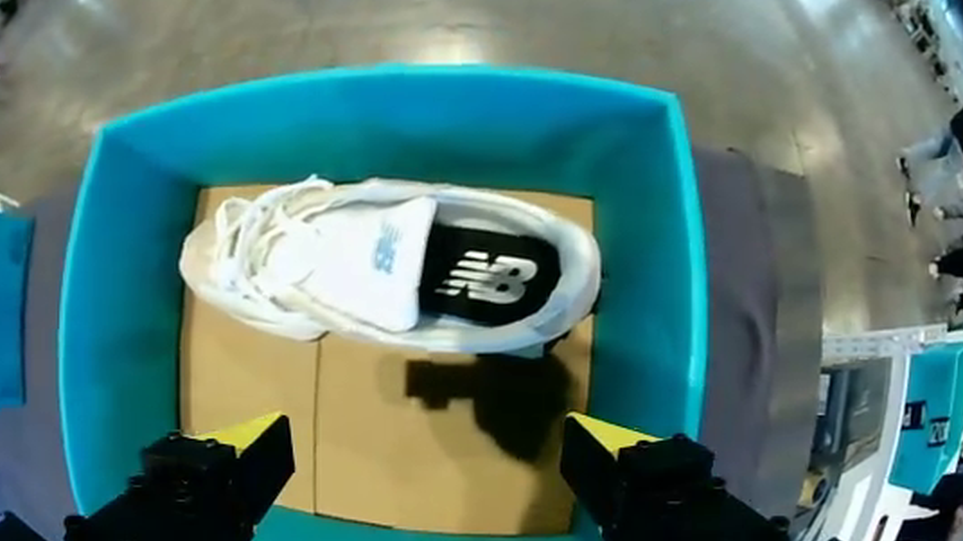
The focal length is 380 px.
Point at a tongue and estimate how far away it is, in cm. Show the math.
Position in the image: (365, 245)
Edges: (356, 319), (373, 205)
Size in pixels = √((373 − 356)² + (319 − 205)²) = 115 px
Physical size ≈ 5.6 cm
Depth = focal length × physical size ÷ size in pixels = 380 × 5.6 ÷ 115 = 18.5 cm
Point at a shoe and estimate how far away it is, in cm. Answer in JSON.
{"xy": [397, 263], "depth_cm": 16.8}
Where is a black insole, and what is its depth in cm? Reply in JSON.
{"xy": [485, 279], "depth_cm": 23.2}
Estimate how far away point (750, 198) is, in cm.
27.3
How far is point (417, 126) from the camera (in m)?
0.207
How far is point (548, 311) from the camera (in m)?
0.168
